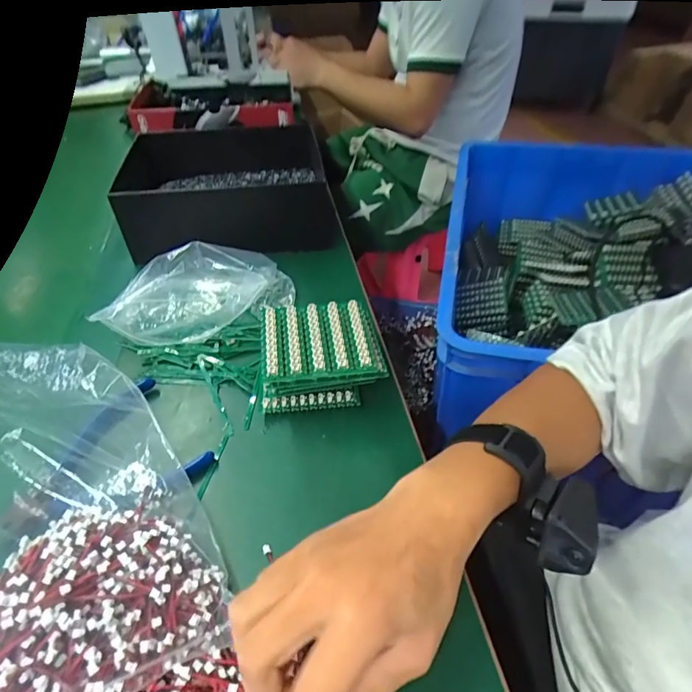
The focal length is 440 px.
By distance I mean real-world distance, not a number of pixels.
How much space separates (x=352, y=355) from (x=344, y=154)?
1057mm

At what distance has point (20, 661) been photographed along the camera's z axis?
8.08 inches

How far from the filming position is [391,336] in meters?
0.885

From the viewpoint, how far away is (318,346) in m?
0.356

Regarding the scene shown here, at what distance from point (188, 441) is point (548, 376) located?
0.947 feet

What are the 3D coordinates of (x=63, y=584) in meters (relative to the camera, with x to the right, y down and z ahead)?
(-0.144, 0.122, 0.227)

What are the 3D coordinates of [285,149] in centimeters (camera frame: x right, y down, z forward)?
(-8.9, -28.8, 64.9)

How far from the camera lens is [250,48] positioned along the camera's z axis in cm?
96.1

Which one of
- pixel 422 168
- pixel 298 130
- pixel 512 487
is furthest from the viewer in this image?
pixel 422 168

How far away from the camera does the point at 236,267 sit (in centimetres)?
42.9

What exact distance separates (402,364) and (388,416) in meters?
0.478

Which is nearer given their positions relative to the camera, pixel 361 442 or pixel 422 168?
pixel 361 442

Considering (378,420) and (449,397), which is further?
(449,397)

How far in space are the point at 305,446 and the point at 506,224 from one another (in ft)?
2.559

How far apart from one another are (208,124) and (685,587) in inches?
29.14

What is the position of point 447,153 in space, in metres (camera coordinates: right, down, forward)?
(0.242, -0.457, 1.054)

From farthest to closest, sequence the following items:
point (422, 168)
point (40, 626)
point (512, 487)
point (422, 168)
point (512, 487)
point (40, 626)

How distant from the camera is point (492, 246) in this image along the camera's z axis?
2.992 feet

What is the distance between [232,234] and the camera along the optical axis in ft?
1.712

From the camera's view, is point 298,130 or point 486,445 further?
point 298,130

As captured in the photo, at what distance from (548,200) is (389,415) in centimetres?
85.9

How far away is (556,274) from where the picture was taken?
72.8 cm

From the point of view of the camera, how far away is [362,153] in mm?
1125
